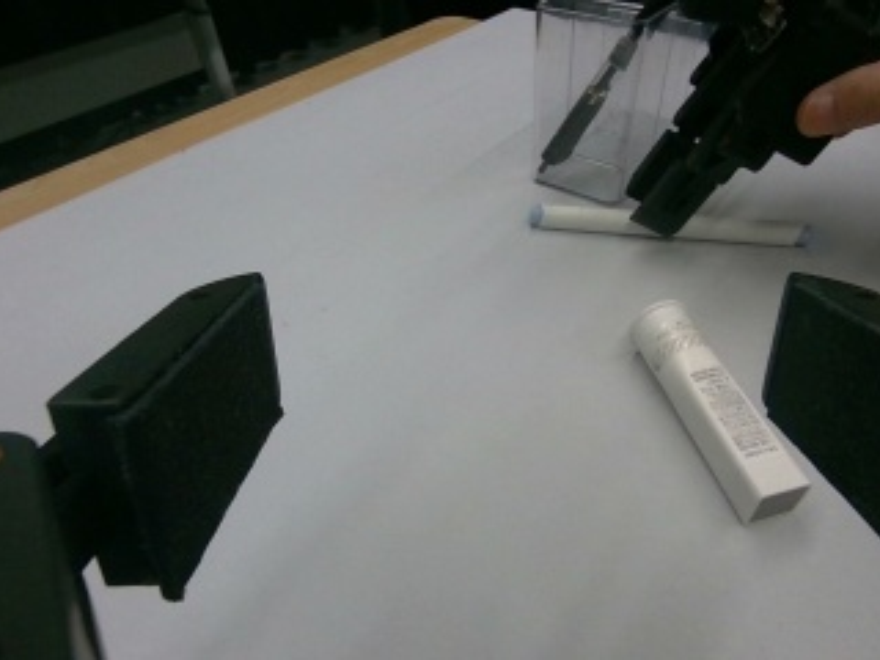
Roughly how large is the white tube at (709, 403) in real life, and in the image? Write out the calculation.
True size ≈ 9.0 cm
Edge pixels: (646, 308), (781, 510)
Size in pixels = √((781 − 646)² + (510 − 308)²) = 243 px
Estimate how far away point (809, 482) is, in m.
0.210
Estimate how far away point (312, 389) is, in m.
0.255
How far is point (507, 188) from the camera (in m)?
0.369
